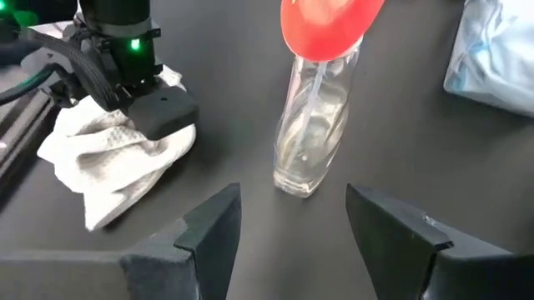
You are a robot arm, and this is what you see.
My fingers reach the blue cloth at (490, 72) once I move 0.248 meters to the right, 0.037 meters up and 0.232 meters forward.
Laterally, the white towel at (112, 163) lies away from the gripper tips by 0.191 meters to the left.
The distance between the lens and the white towel at (112, 163) is 0.308 meters.
